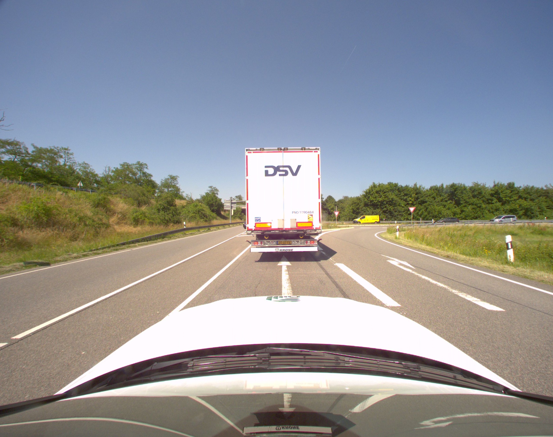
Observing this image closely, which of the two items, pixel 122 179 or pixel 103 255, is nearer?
pixel 103 255

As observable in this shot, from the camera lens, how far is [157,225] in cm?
2462

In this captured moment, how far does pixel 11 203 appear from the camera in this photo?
537 inches

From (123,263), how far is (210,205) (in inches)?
2671

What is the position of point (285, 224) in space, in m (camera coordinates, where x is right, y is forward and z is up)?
(0.19, 7.48, -0.27)

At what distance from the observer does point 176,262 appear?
748 centimetres

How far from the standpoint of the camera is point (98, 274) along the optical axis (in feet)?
19.6

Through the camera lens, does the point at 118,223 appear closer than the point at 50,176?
Yes

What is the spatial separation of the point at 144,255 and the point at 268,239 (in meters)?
5.57

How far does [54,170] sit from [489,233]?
206 ft

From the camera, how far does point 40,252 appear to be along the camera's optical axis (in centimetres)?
919

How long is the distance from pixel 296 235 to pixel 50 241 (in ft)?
45.6

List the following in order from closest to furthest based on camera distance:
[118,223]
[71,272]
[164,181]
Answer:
[71,272] → [118,223] → [164,181]

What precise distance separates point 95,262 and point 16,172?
31534 mm

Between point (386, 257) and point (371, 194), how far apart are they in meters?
50.9

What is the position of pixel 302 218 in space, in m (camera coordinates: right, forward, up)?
(0.80, 7.53, -0.06)

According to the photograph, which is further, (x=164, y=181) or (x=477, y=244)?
(x=164, y=181)

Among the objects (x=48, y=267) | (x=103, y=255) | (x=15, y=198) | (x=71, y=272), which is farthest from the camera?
(x=15, y=198)

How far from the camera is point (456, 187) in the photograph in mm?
52799

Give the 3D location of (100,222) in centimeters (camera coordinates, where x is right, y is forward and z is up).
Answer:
(-1417, 1626, -43)

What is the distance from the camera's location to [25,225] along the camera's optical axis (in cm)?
1224

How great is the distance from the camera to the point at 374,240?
48.5 feet

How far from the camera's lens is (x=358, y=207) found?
2128 inches
